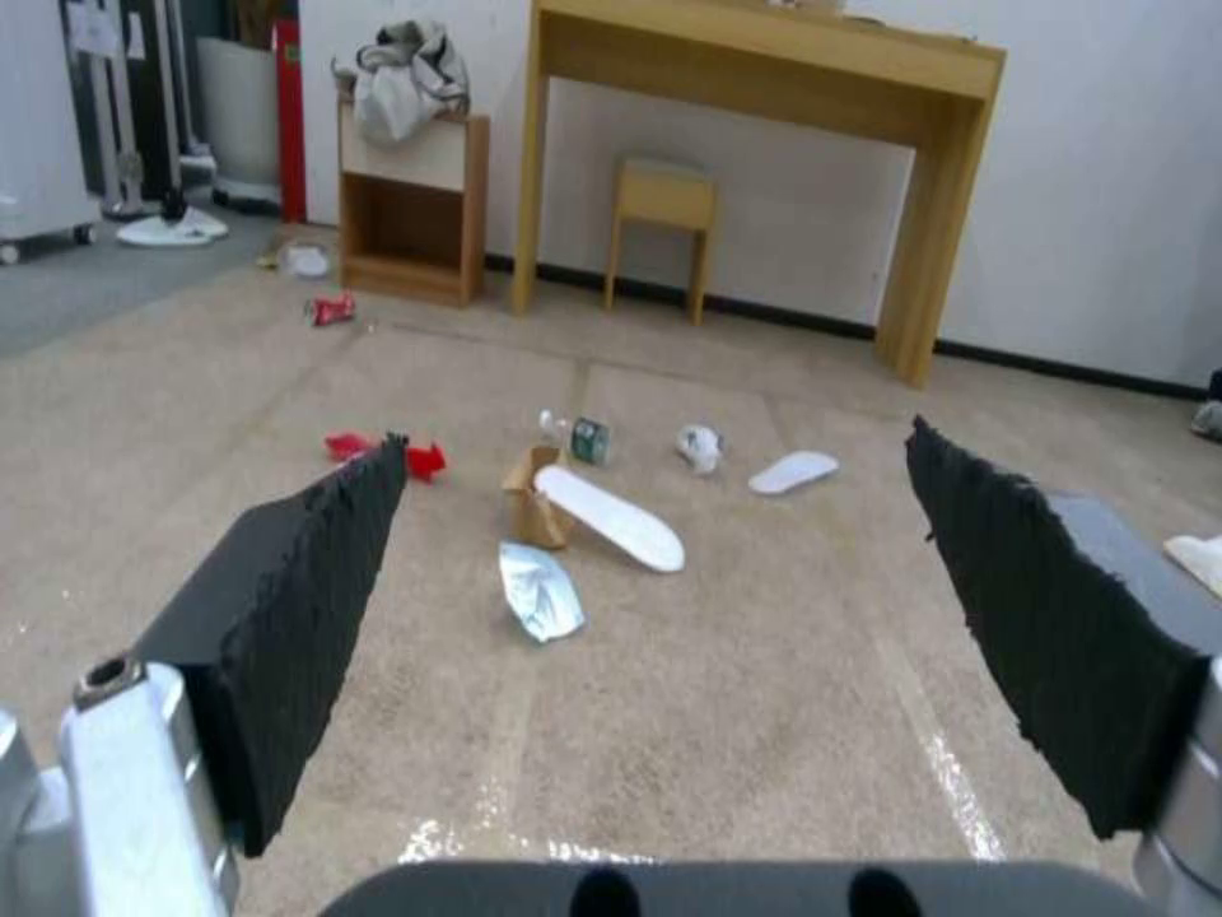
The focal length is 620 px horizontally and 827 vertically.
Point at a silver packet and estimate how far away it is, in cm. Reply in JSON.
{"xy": [541, 591], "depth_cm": 88.5}
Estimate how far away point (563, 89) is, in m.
2.276
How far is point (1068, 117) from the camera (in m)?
2.201
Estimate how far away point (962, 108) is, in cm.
188.3
